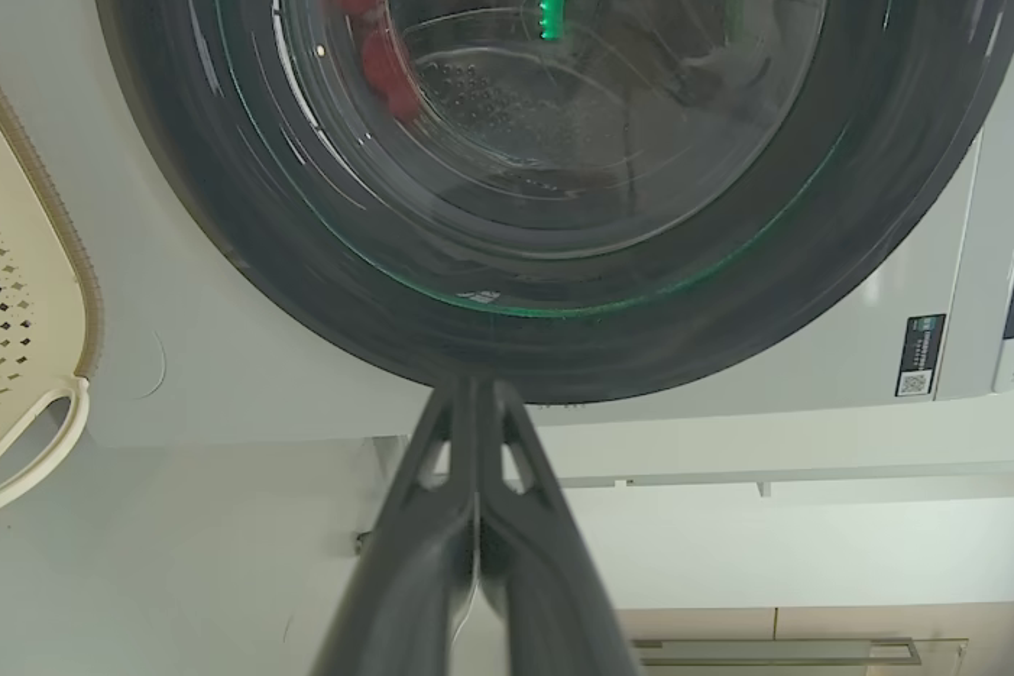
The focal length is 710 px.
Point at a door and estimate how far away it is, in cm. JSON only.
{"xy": [169, 64], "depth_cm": 38.7}
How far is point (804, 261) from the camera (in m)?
0.410
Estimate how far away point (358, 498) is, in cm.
128.4
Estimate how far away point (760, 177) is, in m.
0.405
